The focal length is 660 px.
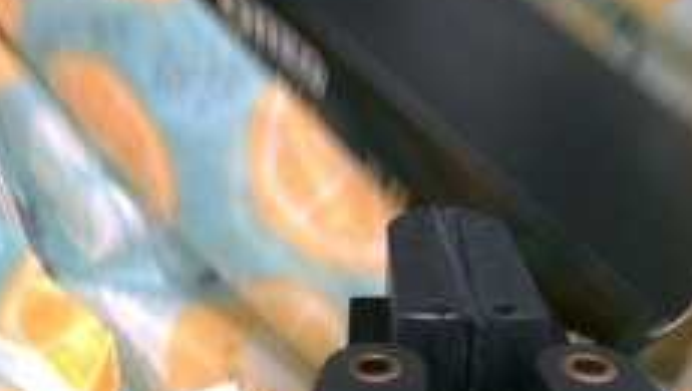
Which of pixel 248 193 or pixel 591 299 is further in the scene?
pixel 248 193

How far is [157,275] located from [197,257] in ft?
0.042

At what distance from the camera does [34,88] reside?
15.2 cm

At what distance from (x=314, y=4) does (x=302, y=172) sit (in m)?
0.037

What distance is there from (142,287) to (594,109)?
106 mm

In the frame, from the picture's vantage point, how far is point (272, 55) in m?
0.149

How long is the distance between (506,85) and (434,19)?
23 millimetres

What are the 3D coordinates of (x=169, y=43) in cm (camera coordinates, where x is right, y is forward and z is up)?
(-3.8, 14.4, 3.3)

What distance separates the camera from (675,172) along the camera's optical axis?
127mm

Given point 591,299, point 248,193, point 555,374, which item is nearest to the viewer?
point 555,374

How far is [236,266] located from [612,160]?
0.260ft

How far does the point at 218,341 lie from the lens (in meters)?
0.145

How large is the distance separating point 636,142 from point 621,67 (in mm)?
21

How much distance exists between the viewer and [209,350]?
0.145 m

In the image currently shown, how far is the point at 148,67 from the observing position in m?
0.144

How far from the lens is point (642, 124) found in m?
0.133

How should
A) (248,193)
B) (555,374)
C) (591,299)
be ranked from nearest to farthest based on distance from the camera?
(555,374) < (591,299) < (248,193)

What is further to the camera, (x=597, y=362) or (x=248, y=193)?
(x=248, y=193)

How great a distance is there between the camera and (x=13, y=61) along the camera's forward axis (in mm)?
154

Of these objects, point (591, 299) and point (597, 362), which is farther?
point (591, 299)

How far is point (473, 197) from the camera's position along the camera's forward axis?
12.6cm

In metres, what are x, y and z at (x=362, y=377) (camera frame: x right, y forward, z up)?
(0.002, 0.069, -0.019)

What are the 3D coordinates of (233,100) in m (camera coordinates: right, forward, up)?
(-0.024, 0.141, 0.020)
